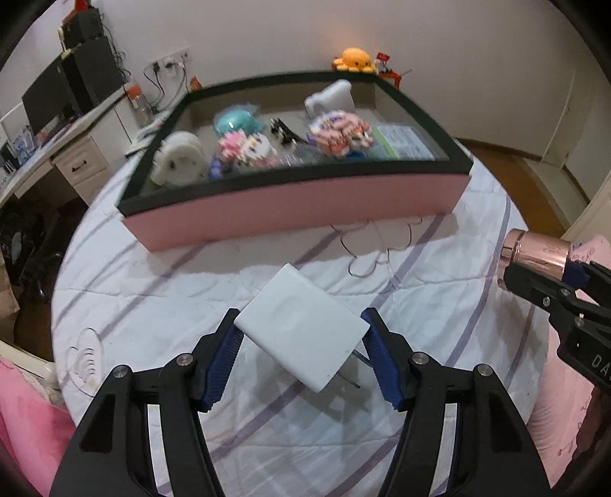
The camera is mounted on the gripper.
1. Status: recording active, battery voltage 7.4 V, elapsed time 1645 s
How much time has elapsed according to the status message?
1645 s
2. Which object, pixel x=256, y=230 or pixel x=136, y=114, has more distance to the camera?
Pixel x=136, y=114
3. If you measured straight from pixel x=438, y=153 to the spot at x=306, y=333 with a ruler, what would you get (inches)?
Approximately 7.6 inches
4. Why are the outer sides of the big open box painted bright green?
They aren't; the sides are pink.
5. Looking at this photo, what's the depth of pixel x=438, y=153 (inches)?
Approximately 6.9 inches
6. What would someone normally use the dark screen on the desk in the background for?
It is normally used for displaying things from a computer.
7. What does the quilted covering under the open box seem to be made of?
It seems to be made of soft fabric.
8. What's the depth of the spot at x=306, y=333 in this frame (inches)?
Approximately 3.9 inches
